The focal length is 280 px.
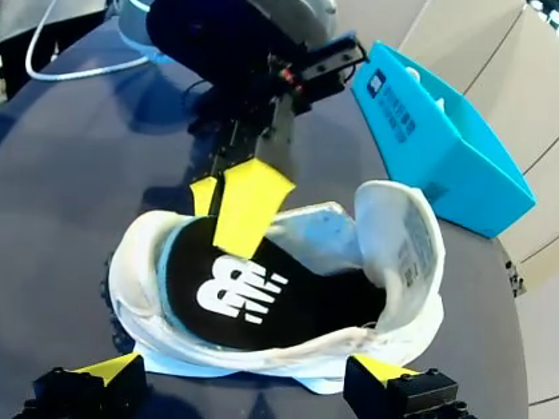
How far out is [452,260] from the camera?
0.375 meters

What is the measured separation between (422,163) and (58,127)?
1.624ft

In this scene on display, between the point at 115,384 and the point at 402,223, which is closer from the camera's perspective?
the point at 115,384

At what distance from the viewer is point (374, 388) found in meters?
0.073

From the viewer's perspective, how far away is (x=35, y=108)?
28.2 cm

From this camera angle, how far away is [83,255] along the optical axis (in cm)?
19.9

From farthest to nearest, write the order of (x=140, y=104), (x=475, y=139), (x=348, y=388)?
(x=475, y=139) > (x=140, y=104) > (x=348, y=388)

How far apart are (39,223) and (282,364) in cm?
25.3

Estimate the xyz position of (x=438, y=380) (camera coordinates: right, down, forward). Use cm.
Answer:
(4.9, 4.7, 6.2)

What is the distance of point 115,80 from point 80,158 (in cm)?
19.0

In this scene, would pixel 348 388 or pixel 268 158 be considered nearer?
pixel 348 388

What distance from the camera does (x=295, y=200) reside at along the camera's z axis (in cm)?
32.0

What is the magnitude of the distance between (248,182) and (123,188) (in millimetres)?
197

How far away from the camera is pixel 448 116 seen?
2.074 ft

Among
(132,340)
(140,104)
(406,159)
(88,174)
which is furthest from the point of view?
(406,159)

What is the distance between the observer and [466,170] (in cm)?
33.6

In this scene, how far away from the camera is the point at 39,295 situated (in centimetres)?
16.2

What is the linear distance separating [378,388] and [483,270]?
1.569 feet

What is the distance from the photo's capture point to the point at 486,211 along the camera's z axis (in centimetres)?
40.6

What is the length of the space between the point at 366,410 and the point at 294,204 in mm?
252

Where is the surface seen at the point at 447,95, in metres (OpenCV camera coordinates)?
(0.438, -0.312, 0.595)

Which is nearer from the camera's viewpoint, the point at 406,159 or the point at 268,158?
the point at 268,158

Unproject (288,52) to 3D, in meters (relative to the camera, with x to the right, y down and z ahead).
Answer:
(0.008, -0.090, 0.143)
